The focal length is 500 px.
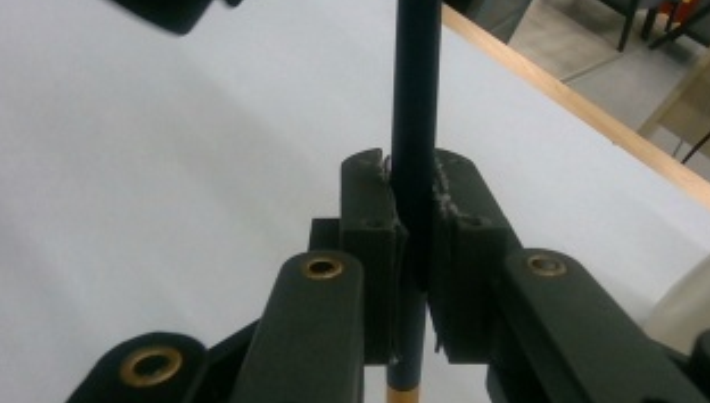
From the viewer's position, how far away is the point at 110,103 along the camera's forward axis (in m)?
0.223

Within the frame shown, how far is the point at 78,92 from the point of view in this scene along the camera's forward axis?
0.728 feet

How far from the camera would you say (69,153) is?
19.6 centimetres

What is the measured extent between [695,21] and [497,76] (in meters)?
3.675

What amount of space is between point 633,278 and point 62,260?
0.258 metres

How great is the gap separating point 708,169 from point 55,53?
1.557 m

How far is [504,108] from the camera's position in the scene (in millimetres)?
340

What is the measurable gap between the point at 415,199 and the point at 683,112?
5.013 feet

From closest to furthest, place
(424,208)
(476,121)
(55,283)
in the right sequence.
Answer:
(424,208)
(55,283)
(476,121)

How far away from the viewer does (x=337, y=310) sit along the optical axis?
64mm

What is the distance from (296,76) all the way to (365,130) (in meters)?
0.054

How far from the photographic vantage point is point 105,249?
173mm

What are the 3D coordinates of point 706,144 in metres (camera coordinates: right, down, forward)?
(0.949, -0.154, 1.302)

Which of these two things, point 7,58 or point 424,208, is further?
point 7,58

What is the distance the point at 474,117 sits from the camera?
1.047ft

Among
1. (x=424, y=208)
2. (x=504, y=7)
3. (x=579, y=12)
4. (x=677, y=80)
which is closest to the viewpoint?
(x=424, y=208)

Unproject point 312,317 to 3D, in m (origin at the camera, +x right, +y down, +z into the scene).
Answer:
(-0.005, 0.015, 0.063)

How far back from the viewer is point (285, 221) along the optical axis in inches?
8.14

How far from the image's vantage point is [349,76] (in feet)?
1.004

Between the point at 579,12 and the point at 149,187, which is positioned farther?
the point at 579,12

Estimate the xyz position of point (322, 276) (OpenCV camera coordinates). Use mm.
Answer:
(-5, 11, 71)

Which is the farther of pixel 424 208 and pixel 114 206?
pixel 114 206

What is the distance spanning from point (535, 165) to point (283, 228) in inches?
6.91
